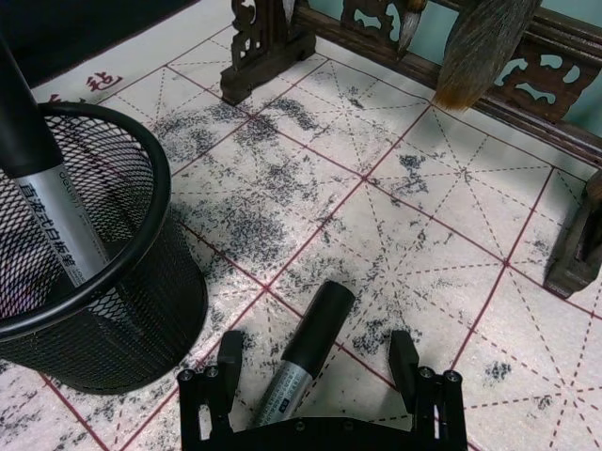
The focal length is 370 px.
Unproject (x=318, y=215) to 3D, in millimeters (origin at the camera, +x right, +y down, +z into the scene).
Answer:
(12, -6, 230)

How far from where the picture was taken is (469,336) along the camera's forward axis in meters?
0.19

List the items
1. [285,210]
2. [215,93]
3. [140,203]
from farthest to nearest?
[215,93] → [285,210] → [140,203]

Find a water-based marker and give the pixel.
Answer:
(302,346)

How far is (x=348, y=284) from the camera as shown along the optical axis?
8.08 inches

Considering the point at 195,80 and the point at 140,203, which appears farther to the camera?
the point at 195,80

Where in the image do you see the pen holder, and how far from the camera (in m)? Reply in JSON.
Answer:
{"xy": [126, 325], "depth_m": 0.127}

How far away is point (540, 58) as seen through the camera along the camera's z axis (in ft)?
0.60

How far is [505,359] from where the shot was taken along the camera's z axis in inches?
7.30

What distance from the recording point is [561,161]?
0.868ft

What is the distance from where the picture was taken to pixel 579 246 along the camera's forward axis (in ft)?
0.66

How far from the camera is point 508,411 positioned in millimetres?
172

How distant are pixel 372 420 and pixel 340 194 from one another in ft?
0.43

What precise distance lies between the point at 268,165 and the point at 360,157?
0.06 metres

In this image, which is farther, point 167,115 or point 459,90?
point 167,115

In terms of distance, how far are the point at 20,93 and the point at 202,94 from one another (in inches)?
7.08

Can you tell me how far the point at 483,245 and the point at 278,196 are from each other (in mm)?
129

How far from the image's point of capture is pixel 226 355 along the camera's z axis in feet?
0.48

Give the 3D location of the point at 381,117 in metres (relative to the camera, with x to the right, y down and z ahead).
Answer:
(0.063, -0.082, 0.282)
